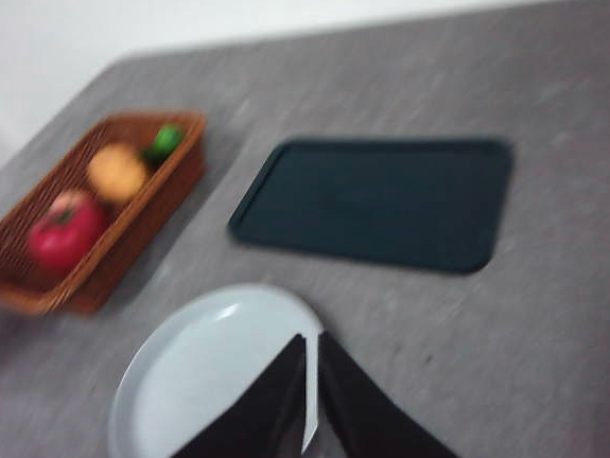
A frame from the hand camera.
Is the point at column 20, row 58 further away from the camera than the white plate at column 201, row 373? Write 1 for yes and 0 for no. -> 1
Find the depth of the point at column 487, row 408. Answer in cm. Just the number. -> 31.3
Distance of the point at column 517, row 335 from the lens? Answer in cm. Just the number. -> 33.8
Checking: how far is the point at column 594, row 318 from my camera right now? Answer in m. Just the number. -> 0.327
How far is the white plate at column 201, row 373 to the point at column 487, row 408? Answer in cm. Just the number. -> 22.5
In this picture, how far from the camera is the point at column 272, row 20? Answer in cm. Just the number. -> 78.5
